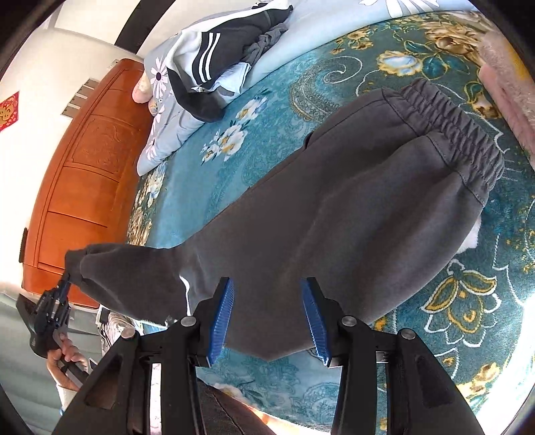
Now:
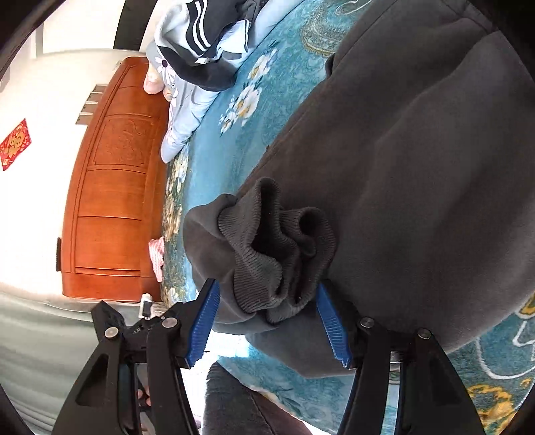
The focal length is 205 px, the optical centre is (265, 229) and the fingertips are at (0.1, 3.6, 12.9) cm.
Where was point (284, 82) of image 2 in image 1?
[268, 133]
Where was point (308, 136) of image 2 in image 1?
[283, 189]
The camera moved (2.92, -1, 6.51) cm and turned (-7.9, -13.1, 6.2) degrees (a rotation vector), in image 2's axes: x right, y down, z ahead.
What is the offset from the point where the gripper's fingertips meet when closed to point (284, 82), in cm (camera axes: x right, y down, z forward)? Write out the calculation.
In image 1: (268, 133)
Lens distortion: too large to triangulate
Depth by eye ≈ 22.8 cm
Right of the camera ≈ 2.6 cm
Down from the camera ≈ -20.2 cm
Offset = (right, down, depth) - fingertips = (2.6, -20.2, 22.8) - (0.1, 3.6, 12.9) = (2.5, -23.8, 9.9) cm
Between the fingers? no
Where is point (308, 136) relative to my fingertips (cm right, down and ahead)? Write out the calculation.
In image 1: (283, 189)
Lens distortion: too large to triangulate
Depth by eye ≈ 13.4 cm
Right of the camera ≈ 3.1 cm
Down from the camera ≈ -6.7 cm
Offset = (right, down, depth) - fingertips = (3.1, -6.7, 13.4) - (0.1, 3.6, 12.9) = (3.0, -10.3, 0.5) cm
Between the fingers? no
